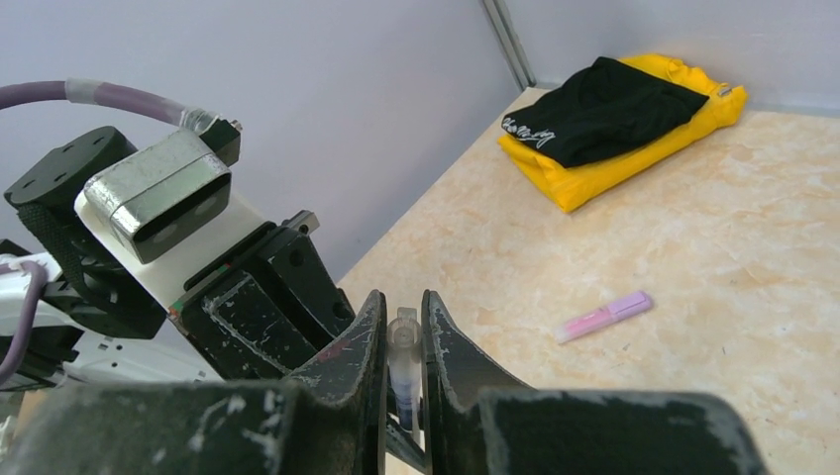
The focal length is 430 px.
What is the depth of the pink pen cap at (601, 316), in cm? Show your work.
Real span ≈ 11.5 cm
Edges: (556, 336), (649, 297)
Apparent span = √((649 - 556)² + (336 - 297)²) = 101 px
Distance from the camera = focal length × real span / apparent span = 430 × 11.5 / 101 = 49.0 cm
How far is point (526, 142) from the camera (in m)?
0.691
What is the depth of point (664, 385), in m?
0.437
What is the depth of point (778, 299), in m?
0.432
